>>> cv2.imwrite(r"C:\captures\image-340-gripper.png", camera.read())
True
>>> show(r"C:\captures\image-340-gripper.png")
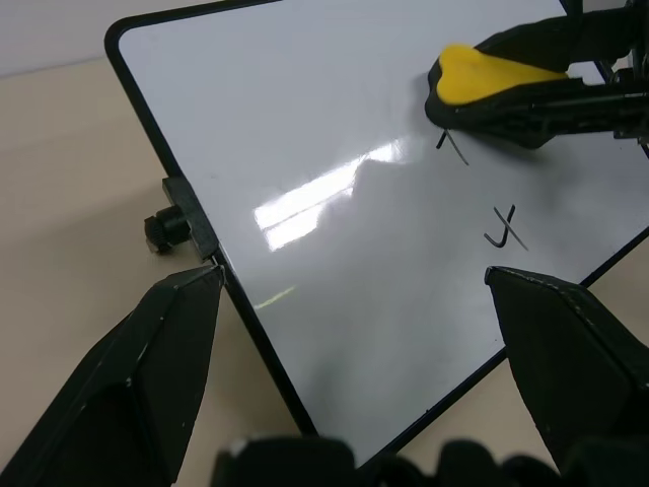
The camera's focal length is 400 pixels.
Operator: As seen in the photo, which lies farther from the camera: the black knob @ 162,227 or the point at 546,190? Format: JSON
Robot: {"result": "point at 546,190"}
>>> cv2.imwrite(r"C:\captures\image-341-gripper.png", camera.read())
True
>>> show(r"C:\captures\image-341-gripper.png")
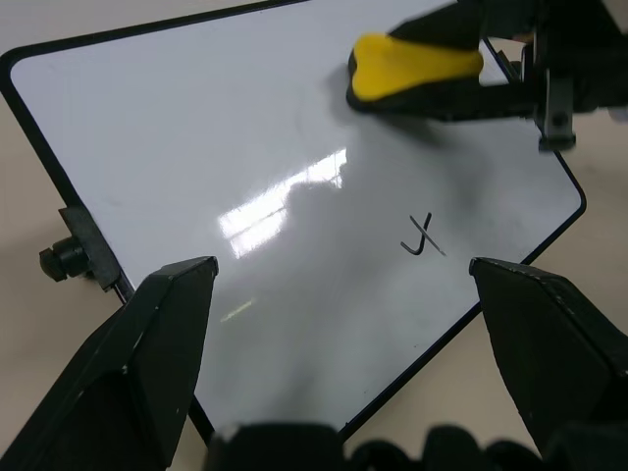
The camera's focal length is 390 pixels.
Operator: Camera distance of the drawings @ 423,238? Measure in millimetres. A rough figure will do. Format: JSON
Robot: {"result_mm": 195}
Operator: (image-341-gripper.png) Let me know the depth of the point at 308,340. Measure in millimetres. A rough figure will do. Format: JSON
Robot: {"result_mm": 159}
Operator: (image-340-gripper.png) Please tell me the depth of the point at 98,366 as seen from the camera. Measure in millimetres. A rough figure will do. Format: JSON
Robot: {"result_mm": 61}
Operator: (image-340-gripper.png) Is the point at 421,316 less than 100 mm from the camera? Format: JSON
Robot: {"result": false}
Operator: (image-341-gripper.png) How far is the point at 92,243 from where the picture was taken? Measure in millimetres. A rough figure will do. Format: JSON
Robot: {"result_mm": 136}
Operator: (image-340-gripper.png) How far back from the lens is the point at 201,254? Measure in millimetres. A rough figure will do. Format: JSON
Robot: {"result_mm": 142}
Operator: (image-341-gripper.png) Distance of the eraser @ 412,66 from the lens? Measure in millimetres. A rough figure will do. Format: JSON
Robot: {"result_mm": 188}
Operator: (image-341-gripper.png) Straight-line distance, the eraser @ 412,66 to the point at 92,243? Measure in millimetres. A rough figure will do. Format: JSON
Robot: {"result_mm": 161}
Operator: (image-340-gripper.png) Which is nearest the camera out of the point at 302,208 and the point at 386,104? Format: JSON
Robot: {"result": "point at 302,208"}
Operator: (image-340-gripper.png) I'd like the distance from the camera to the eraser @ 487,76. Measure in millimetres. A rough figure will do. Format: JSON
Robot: {"result_mm": 185}
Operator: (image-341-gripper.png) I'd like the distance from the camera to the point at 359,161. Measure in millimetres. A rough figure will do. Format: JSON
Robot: {"result_mm": 194}
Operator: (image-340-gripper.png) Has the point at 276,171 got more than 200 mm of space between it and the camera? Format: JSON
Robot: {"result": false}
